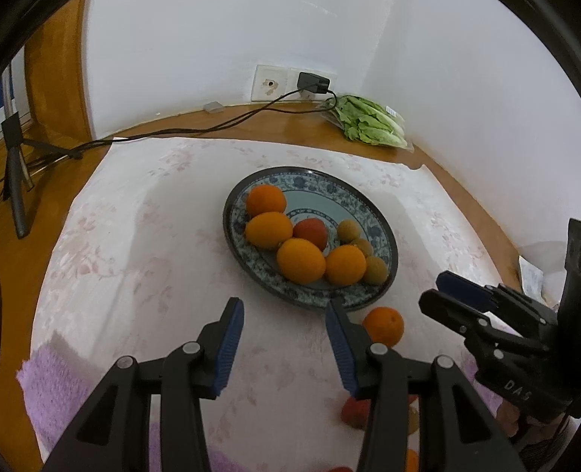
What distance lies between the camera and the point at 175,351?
0.229ft

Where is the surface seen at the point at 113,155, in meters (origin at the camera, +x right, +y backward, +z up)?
(-0.247, -0.238, 0.117)

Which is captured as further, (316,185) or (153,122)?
(153,122)

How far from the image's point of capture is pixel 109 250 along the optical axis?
0.157m

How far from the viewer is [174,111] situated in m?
0.344

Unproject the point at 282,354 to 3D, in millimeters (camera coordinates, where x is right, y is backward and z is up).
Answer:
(-5, -148, -84)

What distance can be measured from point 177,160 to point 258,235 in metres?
0.172

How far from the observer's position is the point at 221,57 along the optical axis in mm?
321

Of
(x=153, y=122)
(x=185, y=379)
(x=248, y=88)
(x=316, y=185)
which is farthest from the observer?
(x=248, y=88)

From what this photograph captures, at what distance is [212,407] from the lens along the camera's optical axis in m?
0.112

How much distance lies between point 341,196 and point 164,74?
35.6 cm

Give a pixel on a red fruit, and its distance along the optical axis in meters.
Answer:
(354, 410), 0.111 meters

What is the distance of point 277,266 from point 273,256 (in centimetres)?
1.0

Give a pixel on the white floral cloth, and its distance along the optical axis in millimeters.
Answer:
(141,251), 167 millimeters

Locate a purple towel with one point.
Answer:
[55,383]

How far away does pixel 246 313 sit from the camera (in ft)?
0.530

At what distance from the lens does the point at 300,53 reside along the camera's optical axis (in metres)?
0.413

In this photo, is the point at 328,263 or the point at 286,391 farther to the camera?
the point at 328,263

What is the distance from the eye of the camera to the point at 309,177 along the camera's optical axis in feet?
0.888

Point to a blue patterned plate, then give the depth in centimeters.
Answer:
(382, 221), 24.7 centimeters

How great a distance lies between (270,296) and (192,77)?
0.399m
